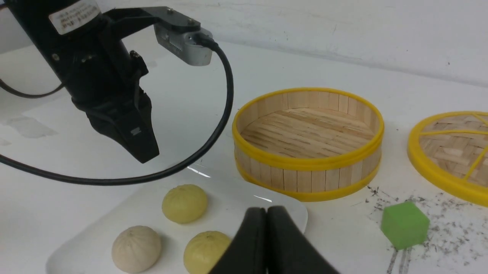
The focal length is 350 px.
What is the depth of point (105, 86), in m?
0.29
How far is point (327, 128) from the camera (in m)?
0.56
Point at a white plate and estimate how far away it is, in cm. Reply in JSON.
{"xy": [82, 257], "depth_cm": 40.4}
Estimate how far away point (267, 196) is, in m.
0.45
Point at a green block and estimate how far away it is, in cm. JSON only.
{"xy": [405, 223], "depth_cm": 36.7}
